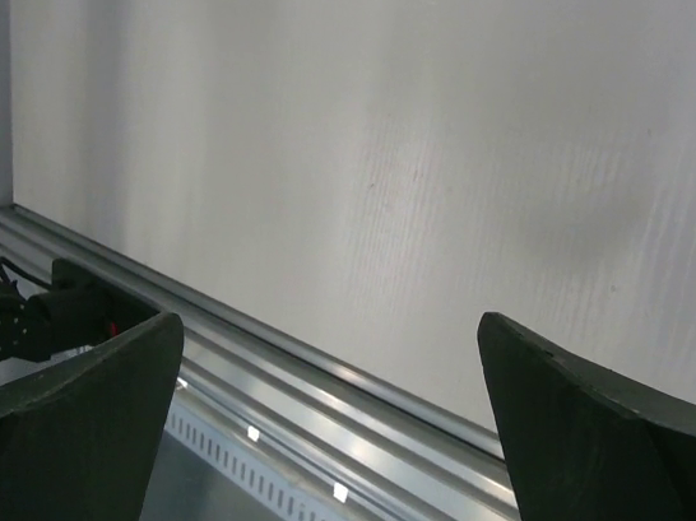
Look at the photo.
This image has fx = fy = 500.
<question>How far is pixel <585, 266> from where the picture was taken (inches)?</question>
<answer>about 10.1 inches</answer>
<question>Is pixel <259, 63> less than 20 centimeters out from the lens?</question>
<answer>nope</answer>
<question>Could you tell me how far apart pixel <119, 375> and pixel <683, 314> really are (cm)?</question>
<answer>about 24.2 centimeters</answer>
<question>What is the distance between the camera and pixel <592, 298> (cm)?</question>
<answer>about 25.6 centimeters</answer>
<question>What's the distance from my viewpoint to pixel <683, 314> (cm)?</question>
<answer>about 23.3 centimeters</answer>
